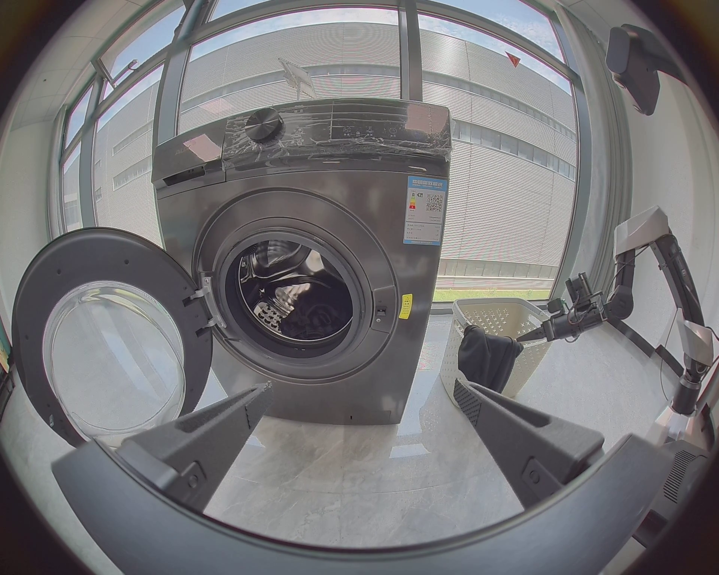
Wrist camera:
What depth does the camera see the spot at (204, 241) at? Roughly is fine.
It's roughly 0.32 metres from the lens.
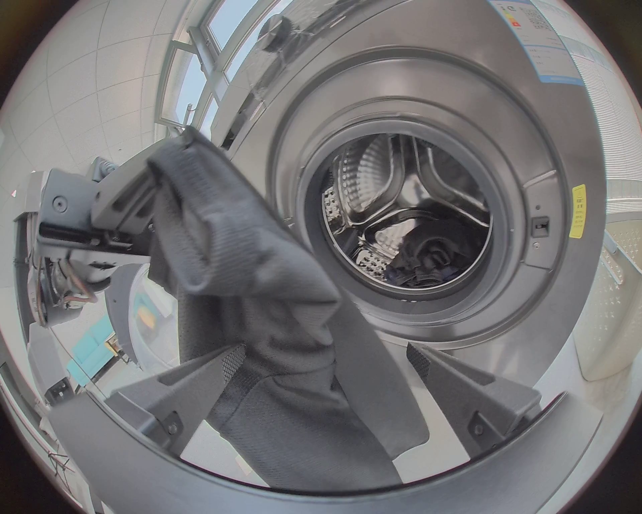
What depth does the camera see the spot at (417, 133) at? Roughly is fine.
It's roughly 0.13 metres from the lens.
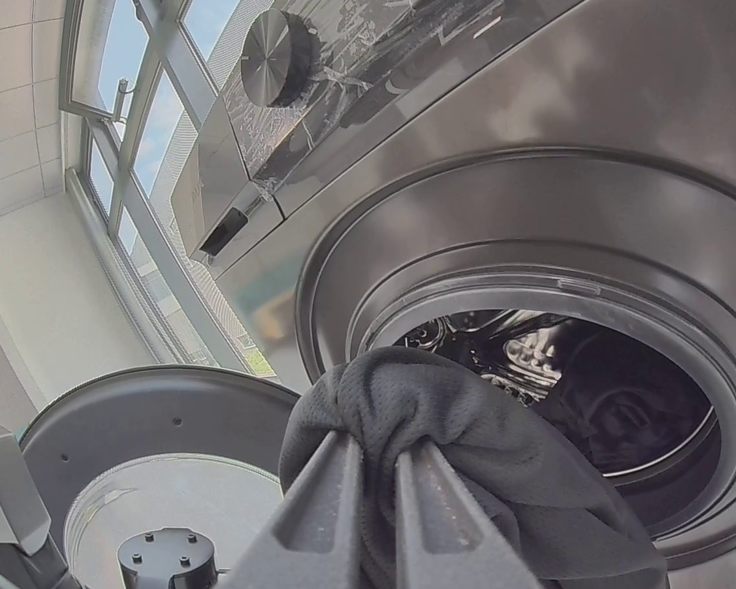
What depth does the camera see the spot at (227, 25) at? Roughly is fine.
It's roughly 1.10 metres from the lens.
